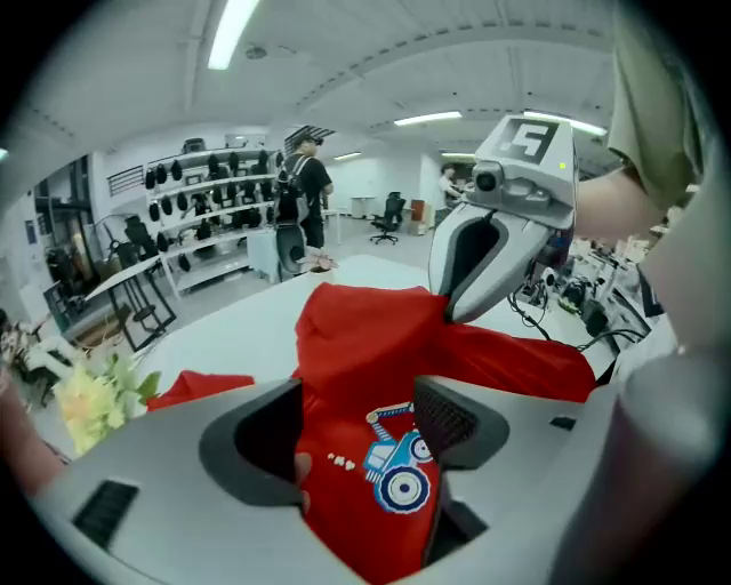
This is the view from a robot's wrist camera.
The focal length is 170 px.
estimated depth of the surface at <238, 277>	2329 millimetres.
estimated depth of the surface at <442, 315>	123 millimetres.
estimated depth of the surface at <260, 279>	2264 millimetres.
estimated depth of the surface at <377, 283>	415 millimetres.
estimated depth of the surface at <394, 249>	3478 millimetres.
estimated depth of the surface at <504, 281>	98 millimetres.
